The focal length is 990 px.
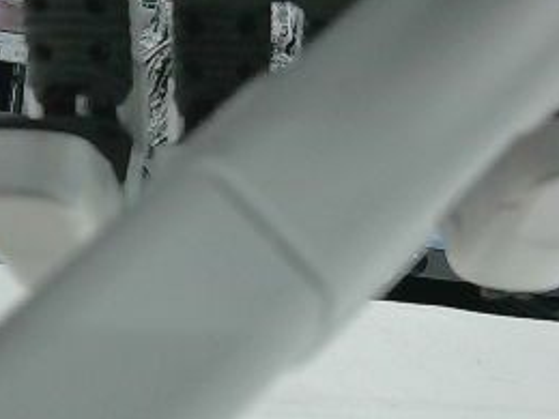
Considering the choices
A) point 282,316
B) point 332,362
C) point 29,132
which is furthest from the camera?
point 332,362

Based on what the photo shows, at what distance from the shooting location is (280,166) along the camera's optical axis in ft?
0.23

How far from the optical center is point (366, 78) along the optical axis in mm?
72

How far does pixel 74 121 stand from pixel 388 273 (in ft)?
0.24

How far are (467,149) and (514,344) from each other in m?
0.43

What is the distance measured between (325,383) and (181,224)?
0.33 m

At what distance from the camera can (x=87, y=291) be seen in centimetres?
6.8

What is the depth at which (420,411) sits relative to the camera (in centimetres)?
38.6

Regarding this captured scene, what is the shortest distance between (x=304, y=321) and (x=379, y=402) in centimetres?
32.6

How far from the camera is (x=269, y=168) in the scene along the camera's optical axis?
0.07 metres

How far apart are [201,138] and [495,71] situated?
0.02 m

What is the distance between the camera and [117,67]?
136 mm

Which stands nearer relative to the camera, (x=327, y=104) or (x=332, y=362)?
(x=327, y=104)

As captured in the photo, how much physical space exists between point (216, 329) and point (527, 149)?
0.06 m

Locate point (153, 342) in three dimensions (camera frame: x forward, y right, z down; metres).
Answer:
(0.067, -0.009, 0.009)

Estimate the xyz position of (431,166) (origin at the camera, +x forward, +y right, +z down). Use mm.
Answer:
(73, 11, -3)

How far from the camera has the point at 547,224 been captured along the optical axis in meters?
0.12

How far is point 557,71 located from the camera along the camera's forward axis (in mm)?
78

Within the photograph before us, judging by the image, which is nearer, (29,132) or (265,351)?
(265,351)

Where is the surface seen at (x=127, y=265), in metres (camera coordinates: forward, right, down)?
(0.069, -0.011, 0.004)

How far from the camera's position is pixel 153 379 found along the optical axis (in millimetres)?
67

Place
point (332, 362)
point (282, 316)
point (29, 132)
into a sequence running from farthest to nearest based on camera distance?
point (332, 362), point (29, 132), point (282, 316)
